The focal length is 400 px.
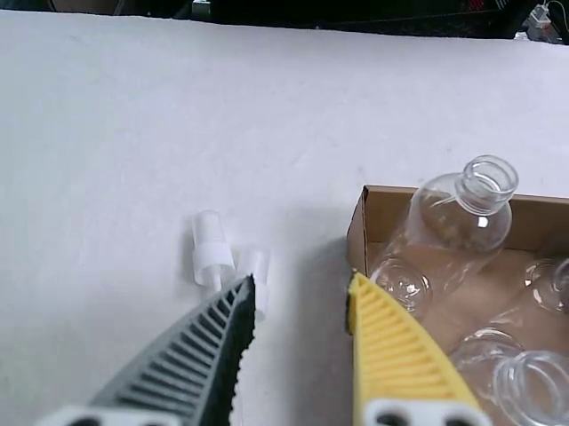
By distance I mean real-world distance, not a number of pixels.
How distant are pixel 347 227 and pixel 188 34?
22.0 cm

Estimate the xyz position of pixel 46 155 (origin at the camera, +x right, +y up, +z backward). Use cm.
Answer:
(-15.6, 3.6, -27.5)

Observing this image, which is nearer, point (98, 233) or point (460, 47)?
point (98, 233)

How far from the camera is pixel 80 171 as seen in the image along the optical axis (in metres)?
0.270

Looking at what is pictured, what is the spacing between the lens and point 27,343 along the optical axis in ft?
0.703

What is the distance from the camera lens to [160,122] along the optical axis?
0.298 meters

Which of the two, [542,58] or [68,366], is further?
[542,58]

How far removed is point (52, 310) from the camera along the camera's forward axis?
0.224 meters

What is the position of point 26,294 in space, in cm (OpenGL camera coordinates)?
(-14.0, -4.8, -22.7)

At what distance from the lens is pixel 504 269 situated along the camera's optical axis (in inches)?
10.01

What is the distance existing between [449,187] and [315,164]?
0.131 meters

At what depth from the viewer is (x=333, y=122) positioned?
312 millimetres

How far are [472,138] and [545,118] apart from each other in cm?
7.4

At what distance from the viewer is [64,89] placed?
30.7 centimetres

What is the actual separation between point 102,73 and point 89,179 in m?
0.102

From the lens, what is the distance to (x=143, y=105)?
304 mm

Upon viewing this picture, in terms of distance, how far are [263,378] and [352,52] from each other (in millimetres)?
273

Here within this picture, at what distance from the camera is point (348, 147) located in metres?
0.301

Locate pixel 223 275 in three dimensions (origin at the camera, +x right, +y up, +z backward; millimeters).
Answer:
(-30, -38, -229)

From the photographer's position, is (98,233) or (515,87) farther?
(515,87)

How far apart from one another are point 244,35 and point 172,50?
6.4cm
